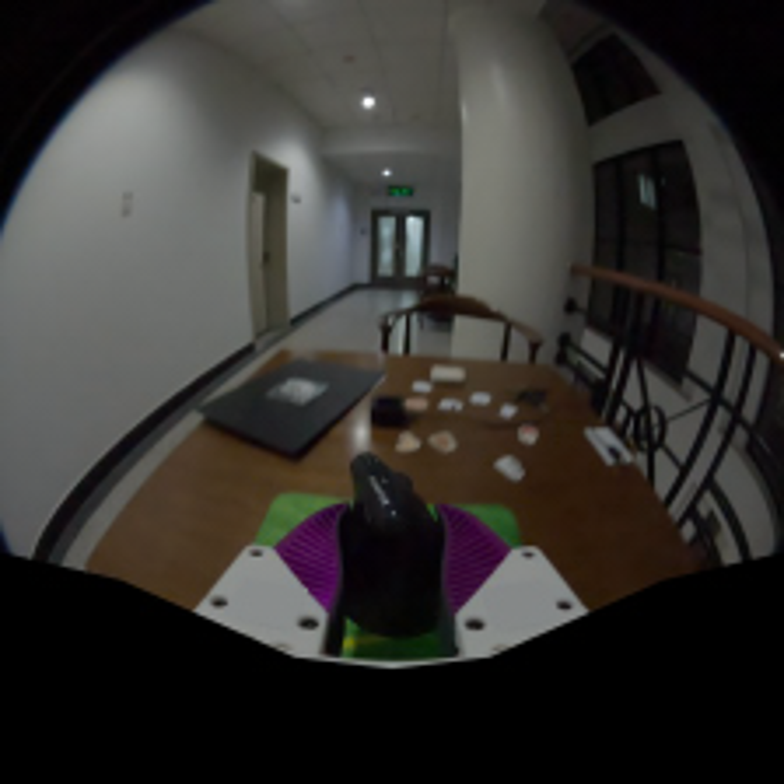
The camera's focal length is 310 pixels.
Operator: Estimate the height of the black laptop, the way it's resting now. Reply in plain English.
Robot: The black laptop rises 1.5 cm from the tabletop.
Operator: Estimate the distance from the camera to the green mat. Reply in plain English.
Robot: The distance from the camera to the green mat is 28.8 cm.
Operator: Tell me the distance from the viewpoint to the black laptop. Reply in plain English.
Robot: In this image, the depth of the black laptop is roughly 46.5 cm.
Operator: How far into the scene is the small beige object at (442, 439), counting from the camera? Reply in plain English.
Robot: The depth of the small beige object at (442, 439) is 42.7 cm.
